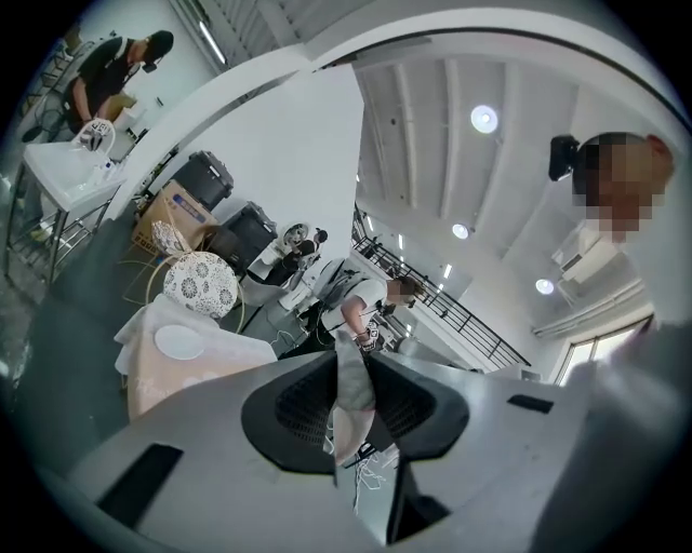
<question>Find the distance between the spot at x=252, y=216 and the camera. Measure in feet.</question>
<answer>About 5.5 feet</answer>
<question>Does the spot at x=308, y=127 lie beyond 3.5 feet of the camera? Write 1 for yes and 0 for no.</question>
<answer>1</answer>
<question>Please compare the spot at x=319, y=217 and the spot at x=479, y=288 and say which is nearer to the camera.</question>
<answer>The spot at x=319, y=217</answer>
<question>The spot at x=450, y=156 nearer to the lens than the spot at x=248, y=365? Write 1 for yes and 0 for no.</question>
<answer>0</answer>
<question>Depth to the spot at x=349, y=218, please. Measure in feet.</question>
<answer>About 12.1 feet</answer>
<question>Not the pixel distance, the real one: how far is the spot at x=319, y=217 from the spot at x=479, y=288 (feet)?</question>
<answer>About 20.9 feet</answer>
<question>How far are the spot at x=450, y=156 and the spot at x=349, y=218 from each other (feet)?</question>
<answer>About 12.1 feet</answer>
